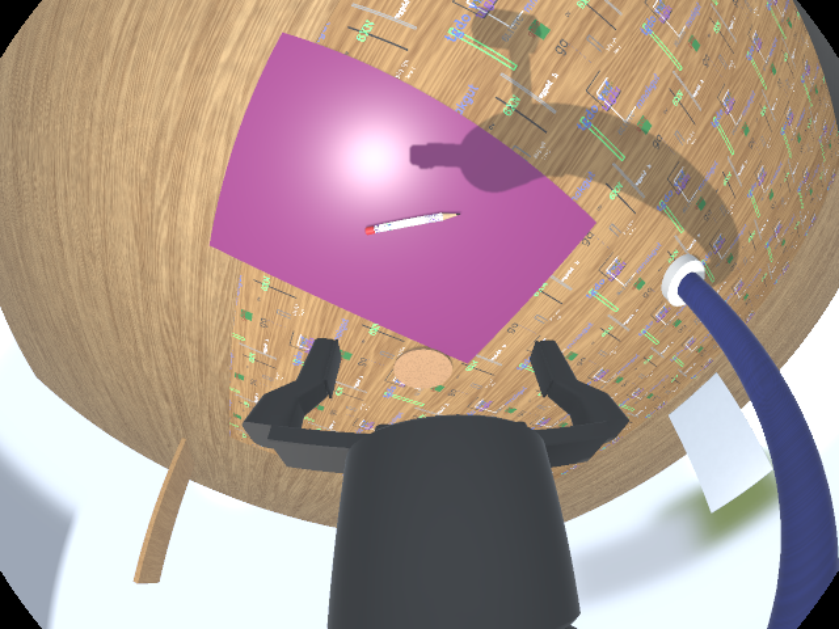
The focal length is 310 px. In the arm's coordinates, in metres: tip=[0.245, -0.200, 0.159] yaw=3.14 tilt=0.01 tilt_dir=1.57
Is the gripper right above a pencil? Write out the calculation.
Pencil: at (408, 223)
Going straight down, the gripper lands at: (425, 192)
Gap right in the image: about -0.018 m
Gap up in the image: about -0.034 m
Image right, in the arm's axes = (cos(yaw), sin(yaw)) = (cos(3.14), sin(3.14)) = (-1.000, 0.002)
Image up, in the arm's axes = (-sin(yaw), cos(yaw)) = (-0.002, -1.000)
Move = gap right * image right + gap up * image up = -0.018 * (-1.000, 0.002) + (-0.034) * (-0.002, -1.000) = (0.018, 0.034) m
Goal = tip + move = (0.245, -0.200) + (0.018, 0.034) = (0.263, -0.166) m
Distance to move = sqrt(0.018^2 + 0.034^2) = 0.038 m
Lined up (within 0.02 m)? 0.038 >= 0.02, so no
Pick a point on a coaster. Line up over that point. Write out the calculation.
Coaster: at (422, 367)
Going straight down, the gripper lands at: (425, 192)
Gap right in the image: about 0.005 m
Gap up in the image: about -0.272 m
Image right, in the arm's axes = (cos(yaw), sin(yaw)) = (cos(3.14), sin(3.14)) = (-1.000, 0.002)
Image up, in the arm's axes = (-sin(yaw), cos(yaw)) = (-0.002, -1.000)
Move = gap right * image right + gap up * image up = 0.005 * (-1.000, 0.002) + (-0.272) * (-0.002, -1.000) = (-0.004, 0.272) m
Goal = tip + move = (0.245, -0.200) + (-0.004, 0.272) = (0.241, 0.072) m
Distance to move = sqrt((-0.004)^2 + 0.272^2) = 0.272 m
Lined up before moving (within 0.02 m)? 0.272 >= 0.02, so no
